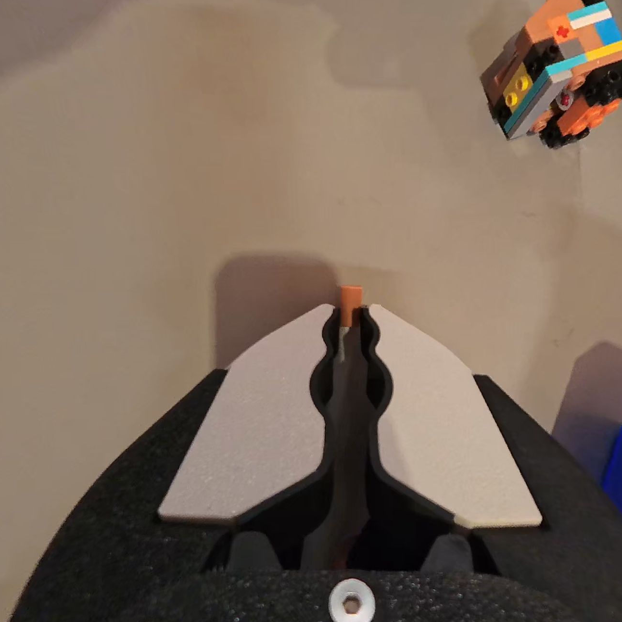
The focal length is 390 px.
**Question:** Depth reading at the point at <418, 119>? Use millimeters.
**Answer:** The point at <418, 119> has a depth from the camera of 166mm.

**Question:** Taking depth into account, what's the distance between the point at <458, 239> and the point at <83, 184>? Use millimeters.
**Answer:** The segment joining the point at <458, 239> and the point at <83, 184> has a length of 151mm.

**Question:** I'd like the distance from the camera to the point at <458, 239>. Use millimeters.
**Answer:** The distance from the camera to the point at <458, 239> is 156mm.

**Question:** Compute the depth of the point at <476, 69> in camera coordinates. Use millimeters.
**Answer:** The camera sees the point at <476, 69> at a depth of 169mm.

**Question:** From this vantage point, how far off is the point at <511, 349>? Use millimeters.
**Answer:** Relative to the camera, the point at <511, 349> sits at a depth of 147mm.

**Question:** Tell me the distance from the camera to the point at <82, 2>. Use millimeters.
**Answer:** Relative to the camera, the point at <82, 2> sits at a depth of 181mm.

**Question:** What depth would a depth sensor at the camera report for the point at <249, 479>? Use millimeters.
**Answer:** The camera is separated from the point at <249, 479> by 69mm.

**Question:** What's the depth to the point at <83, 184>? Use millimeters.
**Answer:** The picture puts the point at <83, 184> at a depth of 167mm.

